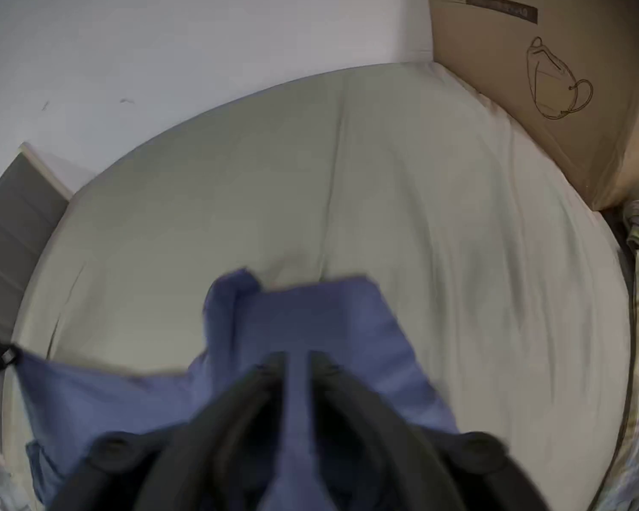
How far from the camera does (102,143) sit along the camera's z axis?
0.575 meters

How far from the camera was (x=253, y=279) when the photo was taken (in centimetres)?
22.9

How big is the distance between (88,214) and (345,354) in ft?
2.586

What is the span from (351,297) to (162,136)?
30.53 inches

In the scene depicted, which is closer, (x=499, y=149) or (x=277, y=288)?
(x=277, y=288)

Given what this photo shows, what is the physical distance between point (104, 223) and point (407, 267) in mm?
614

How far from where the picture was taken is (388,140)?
1.010 ft

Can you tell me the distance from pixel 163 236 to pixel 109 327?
0.158m

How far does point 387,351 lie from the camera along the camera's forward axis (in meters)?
0.178

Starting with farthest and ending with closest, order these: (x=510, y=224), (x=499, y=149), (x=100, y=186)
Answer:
(x=100, y=186) > (x=499, y=149) > (x=510, y=224)

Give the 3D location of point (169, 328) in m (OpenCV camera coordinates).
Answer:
(-0.162, 0.081, 0.224)

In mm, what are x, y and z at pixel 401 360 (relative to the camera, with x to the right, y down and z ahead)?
(65, 81, 172)

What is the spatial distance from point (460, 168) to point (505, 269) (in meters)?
0.139

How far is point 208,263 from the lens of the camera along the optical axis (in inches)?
10.24

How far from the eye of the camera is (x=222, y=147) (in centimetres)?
41.3

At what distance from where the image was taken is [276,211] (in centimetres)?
27.8

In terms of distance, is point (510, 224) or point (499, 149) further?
point (499, 149)

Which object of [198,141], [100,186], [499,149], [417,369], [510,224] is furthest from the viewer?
[100,186]

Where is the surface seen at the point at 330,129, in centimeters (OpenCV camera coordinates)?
(2.1, -19.9, 35.2)

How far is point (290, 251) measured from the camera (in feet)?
0.799

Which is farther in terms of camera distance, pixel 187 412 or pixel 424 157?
pixel 424 157

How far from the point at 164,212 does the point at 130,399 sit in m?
0.289

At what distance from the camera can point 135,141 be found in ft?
2.010
